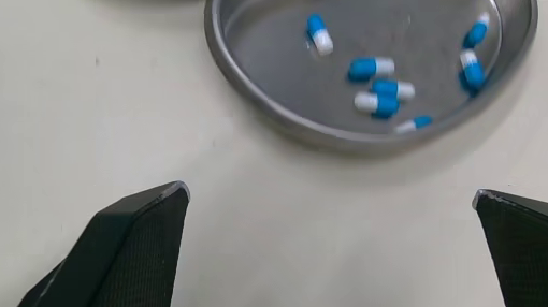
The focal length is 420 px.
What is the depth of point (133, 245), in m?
0.069
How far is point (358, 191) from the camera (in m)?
0.174
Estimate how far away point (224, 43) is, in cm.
16.0
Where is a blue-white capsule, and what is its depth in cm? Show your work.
Position in the image: (317, 31)
Edges: (309, 16), (328, 53)
Size in pixels = √((328 - 309)² + (53 - 16)²) = 42 px
True size ≈ 2.0 cm
Depth = focal length · true size / size in pixels = 420 · 2.0 / 42 = 20.0 cm
